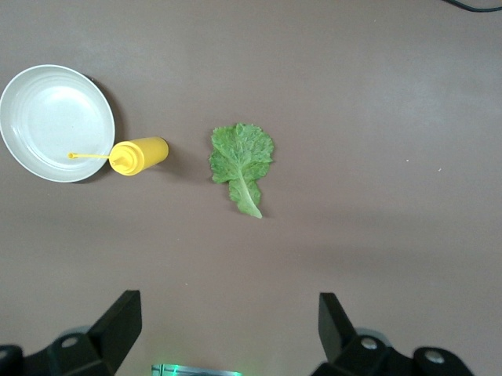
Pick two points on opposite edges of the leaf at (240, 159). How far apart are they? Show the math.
Physical span ≈ 13.9 cm
Edge pixels: (235, 201), (245, 124)
Span in pixels = sqrt((245 - 235)^2 + (201 - 124)^2) = 78 px
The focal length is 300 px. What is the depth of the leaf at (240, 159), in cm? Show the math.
Depth = focal length * physical span / span in pixels = 300 * 13.9 / 78 = 53.5 cm
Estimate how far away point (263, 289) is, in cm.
61.5
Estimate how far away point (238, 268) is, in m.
0.605
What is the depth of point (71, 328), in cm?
63.4
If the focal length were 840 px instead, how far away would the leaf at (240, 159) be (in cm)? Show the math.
Depth = focal length * physical span / span in pixels = 840 * 13.9 / 78 = 149.7 cm
